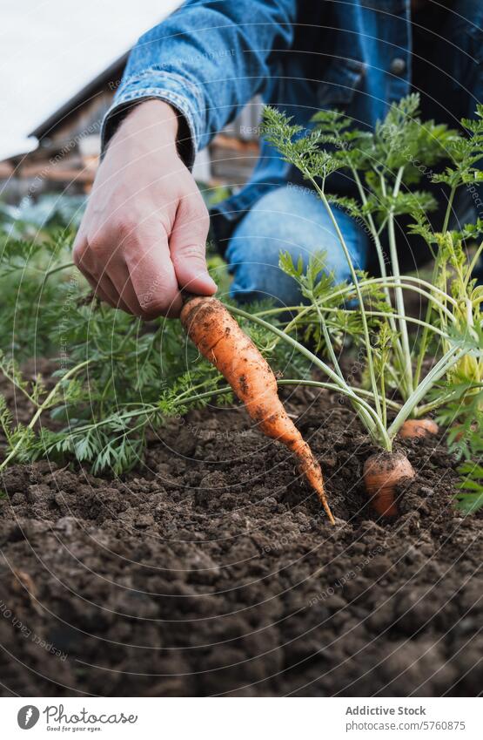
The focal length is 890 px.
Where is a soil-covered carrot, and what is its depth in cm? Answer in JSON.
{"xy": [249, 380], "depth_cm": 53.6}
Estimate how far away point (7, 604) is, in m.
0.424
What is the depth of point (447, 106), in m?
0.802
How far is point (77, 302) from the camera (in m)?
0.660
